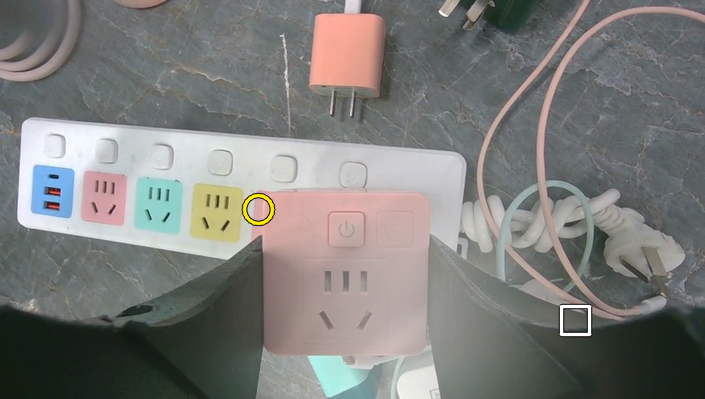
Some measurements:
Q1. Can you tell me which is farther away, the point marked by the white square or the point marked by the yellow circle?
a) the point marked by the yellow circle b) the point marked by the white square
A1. a) the point marked by the yellow circle

